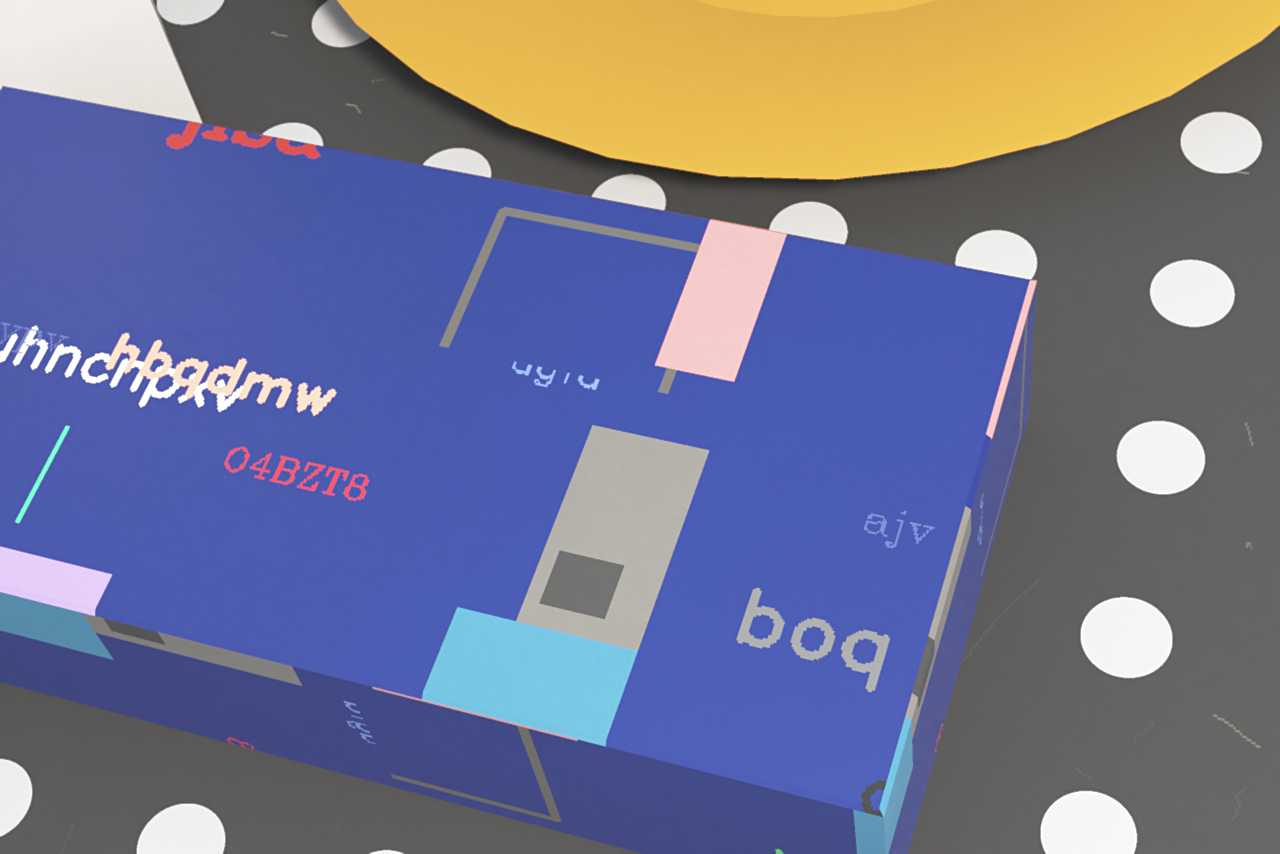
**Question:** Camera-to-point (644, 518) range?
[A] 54.3 centimetres [B] 31.6 centimetres [C] 93.2 centimetres
**Answer:** [B]

**Question:** I want to know how far point (640, 313) is from the camera.
[A] 33.6 centimetres [B] 49.9 centimetres
**Answer:** [A]

**Question:** closer one? point (635, 196) / point (708, 601)
[A] point (708, 601) [B] point (635, 196)
**Answer:** [A]

**Question:** am i right that point (10, 230) is further from camera than point (393, 625)
[A] Yes [B] No
**Answer:** [A]

**Question:** How far back from the lens is point (243, 306)?
[A] 34.5 centimetres [B] 19.1 centimetres
**Answer:** [A]

